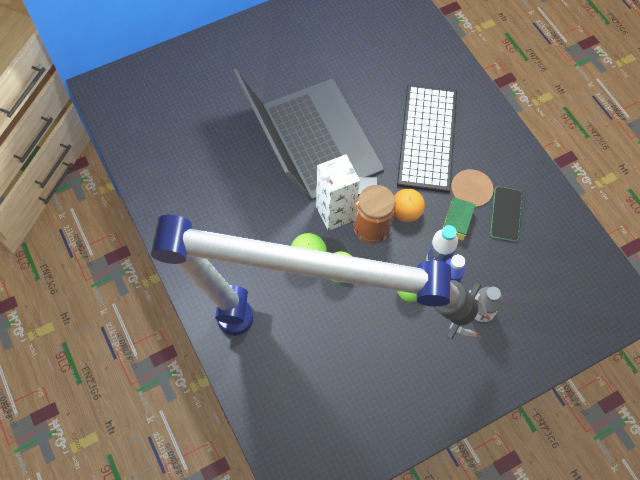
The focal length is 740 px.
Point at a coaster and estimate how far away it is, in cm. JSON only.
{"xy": [472, 187], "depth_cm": 183.4}
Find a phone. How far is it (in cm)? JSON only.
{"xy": [506, 214], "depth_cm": 180.0}
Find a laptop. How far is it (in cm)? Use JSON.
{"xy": [313, 132], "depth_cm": 188.2}
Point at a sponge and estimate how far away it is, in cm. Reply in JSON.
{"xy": [459, 216], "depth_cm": 176.2}
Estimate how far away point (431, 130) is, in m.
1.89
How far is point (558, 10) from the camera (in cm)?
292.1
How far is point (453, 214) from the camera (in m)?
1.76
